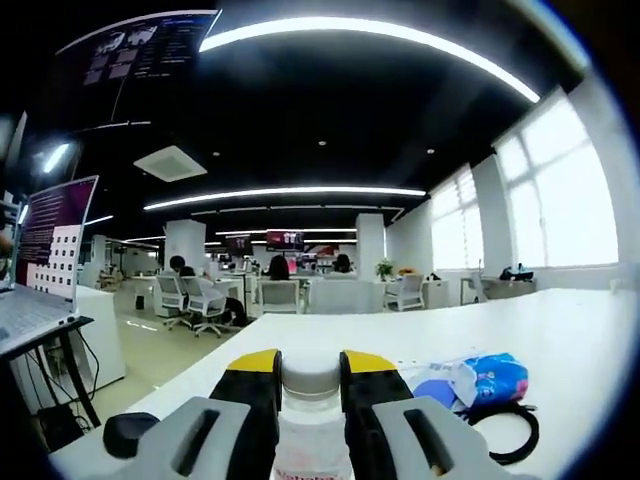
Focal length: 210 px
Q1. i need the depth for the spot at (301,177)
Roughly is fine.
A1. Around 13 ft

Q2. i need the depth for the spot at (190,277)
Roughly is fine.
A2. Around 8 ft

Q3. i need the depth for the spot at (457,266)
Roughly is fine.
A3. Around 11 ft

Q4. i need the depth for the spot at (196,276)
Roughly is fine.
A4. Around 8 ft

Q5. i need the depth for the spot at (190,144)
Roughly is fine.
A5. Around 8 ft

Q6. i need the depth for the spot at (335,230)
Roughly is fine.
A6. Around 18 ft

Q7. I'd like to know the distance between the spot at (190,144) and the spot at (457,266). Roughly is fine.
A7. Around 16 ft

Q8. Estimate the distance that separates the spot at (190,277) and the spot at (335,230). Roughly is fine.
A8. Around 12 ft

